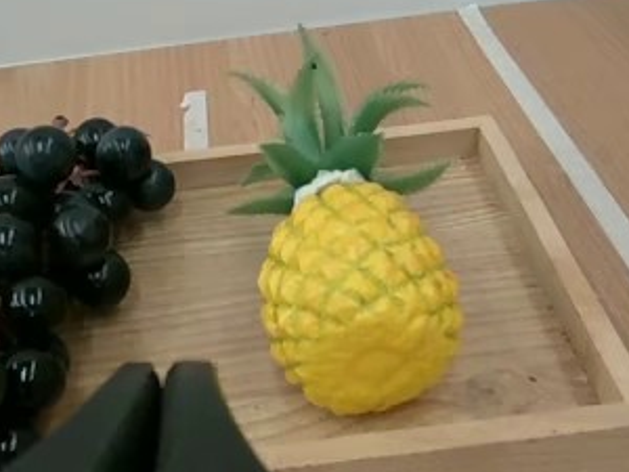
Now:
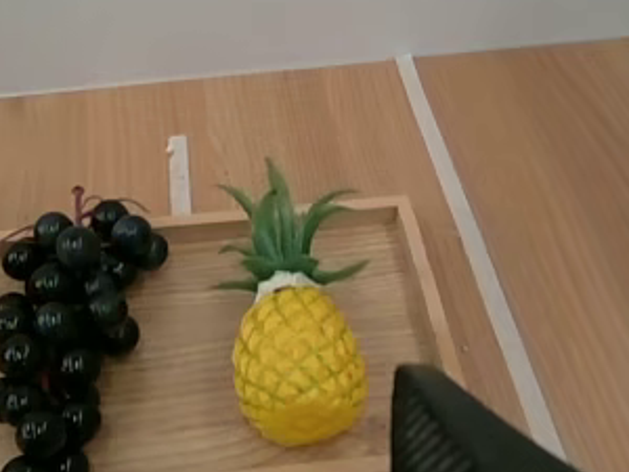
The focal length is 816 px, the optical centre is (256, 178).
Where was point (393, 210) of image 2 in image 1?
[473, 134]
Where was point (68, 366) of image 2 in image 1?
[19, 299]
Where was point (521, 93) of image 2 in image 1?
[618, 31]
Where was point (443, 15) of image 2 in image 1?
out of view
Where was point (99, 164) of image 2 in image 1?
hidden
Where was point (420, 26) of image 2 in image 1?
out of view
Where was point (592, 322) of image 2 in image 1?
out of view
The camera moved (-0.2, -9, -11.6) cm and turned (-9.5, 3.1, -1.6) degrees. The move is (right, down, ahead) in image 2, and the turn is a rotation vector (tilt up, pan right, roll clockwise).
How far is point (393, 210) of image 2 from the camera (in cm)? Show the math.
Match in image 1: (473, 134)
Lens distortion: small
Without the rotation = (473, 134) rotated by (9.5, -3.1, 1.6) degrees = (434, 3)
Parallax in y = 3 - 210 = -207 px
Pixels from centre = 3 - 178 = -175 px
Depth = (focal length × move down - pixels from centre × move ahead) / parallax = (816 × (-9) - (-175) × (-11.6)) / (-207) = (-7344 - 2030) / (-207) = -9374 / (-207) = 45.3 cm
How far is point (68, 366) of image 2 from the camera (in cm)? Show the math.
Match in image 1: (19, 299)
Lens distortion: small
Without the rotation = (19, 299) rotated by (9.5, -3.1, 1.6) degrees = (-29, 156)
Parallax in y = 156 - 366 = -210 px
Pixels from centre = 156 - 178 = -22 px
Depth = (focal length × move down - pixels from centre × move ahead) / parallax = (816 × (-9) - (-22) × (-11.6)) / (-210) = (-7344 - 255.2) / (-210) = -7599.2 / (-210) = 36.2 cm
